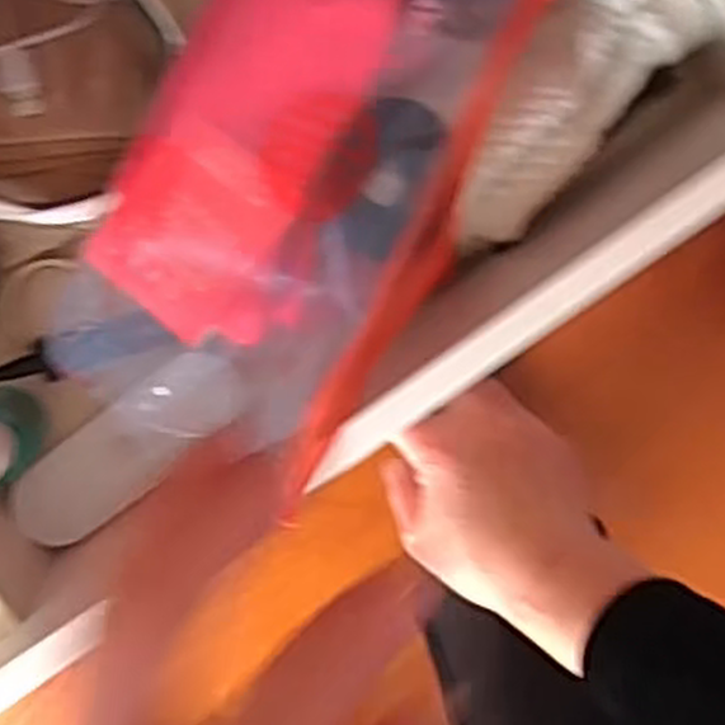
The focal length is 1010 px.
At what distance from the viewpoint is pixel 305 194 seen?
42.7cm

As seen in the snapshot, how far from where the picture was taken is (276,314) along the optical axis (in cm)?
43.9

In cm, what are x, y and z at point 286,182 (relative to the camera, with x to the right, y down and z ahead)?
(-3.3, -7.8, 42.8)

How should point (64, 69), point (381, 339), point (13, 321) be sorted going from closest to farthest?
1. point (381, 339)
2. point (64, 69)
3. point (13, 321)

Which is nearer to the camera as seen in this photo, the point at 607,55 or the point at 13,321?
the point at 607,55

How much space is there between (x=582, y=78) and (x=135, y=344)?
0.235 m

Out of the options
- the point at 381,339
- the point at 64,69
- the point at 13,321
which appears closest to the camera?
the point at 381,339

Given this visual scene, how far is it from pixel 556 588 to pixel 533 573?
0.036 ft

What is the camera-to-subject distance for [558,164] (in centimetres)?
44.9

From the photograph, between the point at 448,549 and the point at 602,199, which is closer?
the point at 448,549

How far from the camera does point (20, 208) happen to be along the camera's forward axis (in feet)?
1.513

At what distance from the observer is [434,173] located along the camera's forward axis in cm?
40.5

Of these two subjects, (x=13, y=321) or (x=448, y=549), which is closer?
(x=448, y=549)

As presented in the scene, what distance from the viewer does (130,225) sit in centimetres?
44.5

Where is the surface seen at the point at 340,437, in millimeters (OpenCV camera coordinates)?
(-9, 29, 419)

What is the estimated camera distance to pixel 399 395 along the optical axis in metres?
0.423

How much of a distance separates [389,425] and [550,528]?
0.252 ft

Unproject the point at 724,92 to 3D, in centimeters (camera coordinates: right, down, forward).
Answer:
(17.6, -13.2, 49.1)

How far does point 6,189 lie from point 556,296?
257mm

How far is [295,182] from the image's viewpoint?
42.7cm

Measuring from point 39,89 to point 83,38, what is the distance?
32 mm

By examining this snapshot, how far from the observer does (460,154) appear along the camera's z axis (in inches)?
16.04

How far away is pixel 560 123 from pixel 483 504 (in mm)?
167
